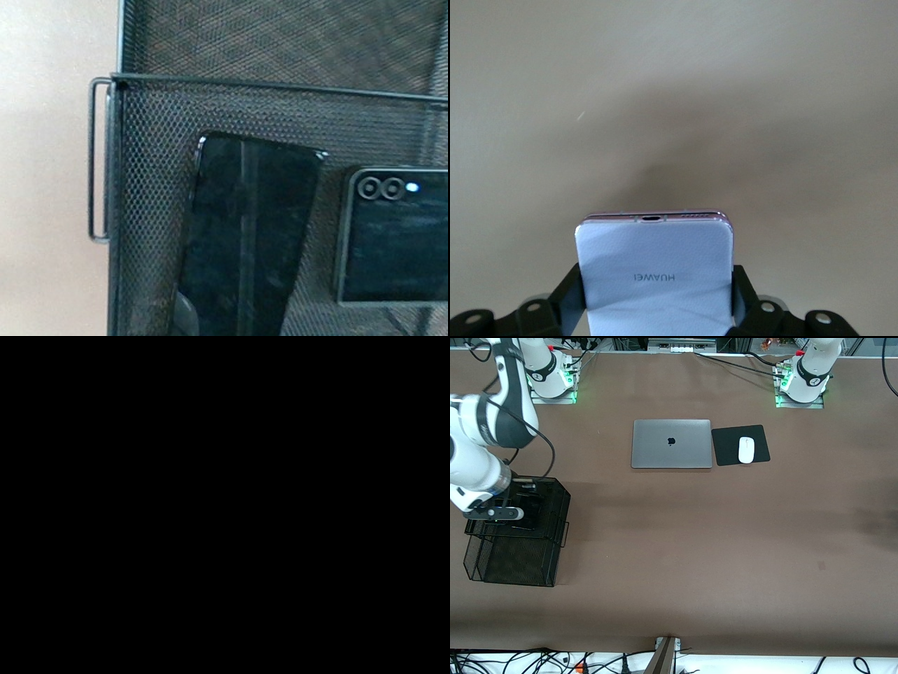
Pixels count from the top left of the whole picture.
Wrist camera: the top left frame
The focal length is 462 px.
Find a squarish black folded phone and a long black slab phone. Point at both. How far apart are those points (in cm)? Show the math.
Squarish black folded phone: pixel (400, 237), depth ~ 26.0 cm
Long black slab phone: pixel (240, 265), depth ~ 26.2 cm
Offset in the image plane ~ 9.2 cm
Depth offset = 26.2 - 26.0 = 0.2 cm
Distance = sqrt(offset in the image plane**2 + depth offset**2) = sqrt(9.2**2 + 0.2**2) = 9.2 cm
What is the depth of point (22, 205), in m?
0.390
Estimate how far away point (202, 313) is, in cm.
26.9
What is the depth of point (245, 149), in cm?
24.5
